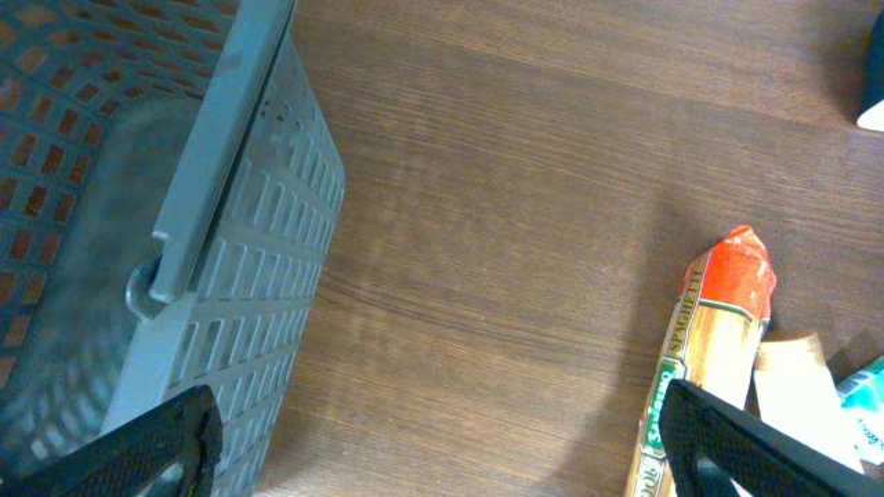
From the jaws, how far left or right is the grey basket seen at x=155, y=69 (centimeters)? Answer in JSON. Positive means right.
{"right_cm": -25.0}
Where does the grey basket seen at x=155, y=69 lie vertically with respect to the gripper's line of approach, according to the wrist camera (centimeters)? Answer in JSON. Use signs: + is down.
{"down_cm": -4.3}
Is the grey basket seen at x=155, y=69 still farther away than 90 centimetres along the line the tool tip is pointing? Answer in JSON.
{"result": false}
